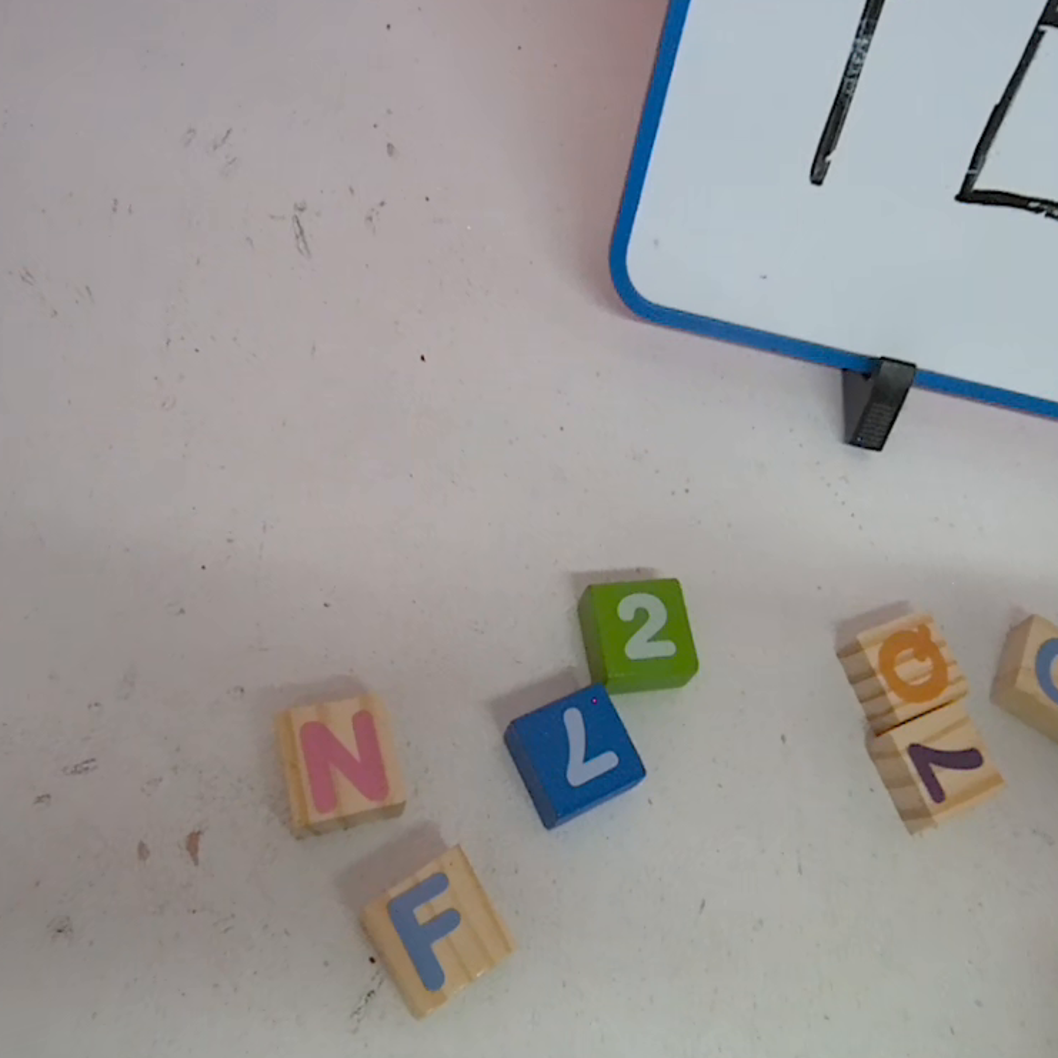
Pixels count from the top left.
the block at pixel (574, 757)_width ... 3.2 cm
viewer distance to the block at pixel (574, 757) ... 26.6 cm
